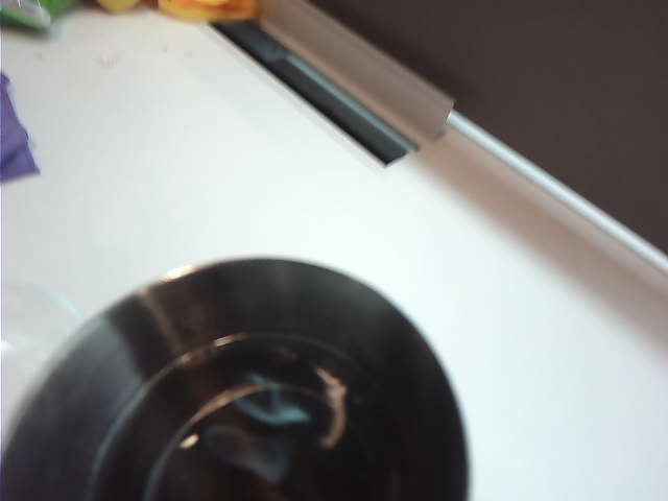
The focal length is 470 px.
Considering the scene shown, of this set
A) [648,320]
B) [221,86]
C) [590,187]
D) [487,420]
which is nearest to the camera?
[487,420]

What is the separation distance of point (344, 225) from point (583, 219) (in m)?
0.28

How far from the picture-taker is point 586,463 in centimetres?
34.7

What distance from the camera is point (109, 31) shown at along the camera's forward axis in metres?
0.59

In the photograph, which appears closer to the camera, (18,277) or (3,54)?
(18,277)

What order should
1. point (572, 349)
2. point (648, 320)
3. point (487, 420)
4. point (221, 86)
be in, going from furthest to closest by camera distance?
point (221, 86), point (648, 320), point (572, 349), point (487, 420)

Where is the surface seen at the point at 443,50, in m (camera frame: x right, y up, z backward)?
(0.118, 0.227, -0.544)

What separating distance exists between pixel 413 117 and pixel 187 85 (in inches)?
10.64

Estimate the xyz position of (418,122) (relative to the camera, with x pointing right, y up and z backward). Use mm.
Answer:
(95, 154, -577)

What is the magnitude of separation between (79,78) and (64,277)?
27.3 centimetres

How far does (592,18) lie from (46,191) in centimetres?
50.4

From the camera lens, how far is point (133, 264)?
385 millimetres

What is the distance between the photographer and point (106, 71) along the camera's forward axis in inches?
21.37

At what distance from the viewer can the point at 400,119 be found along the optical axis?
1.930 feet

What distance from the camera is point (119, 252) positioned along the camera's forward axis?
390mm

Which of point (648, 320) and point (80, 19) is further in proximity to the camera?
point (80, 19)

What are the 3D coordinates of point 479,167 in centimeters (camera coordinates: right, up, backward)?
(16.3, 9.5, -55.6)

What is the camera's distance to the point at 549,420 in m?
0.36

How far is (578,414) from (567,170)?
0.26 metres

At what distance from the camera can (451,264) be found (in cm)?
44.9

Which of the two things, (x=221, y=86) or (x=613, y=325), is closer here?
(x=613, y=325)

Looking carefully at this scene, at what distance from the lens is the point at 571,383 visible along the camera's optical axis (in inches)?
15.31

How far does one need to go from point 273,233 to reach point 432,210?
0.17 metres
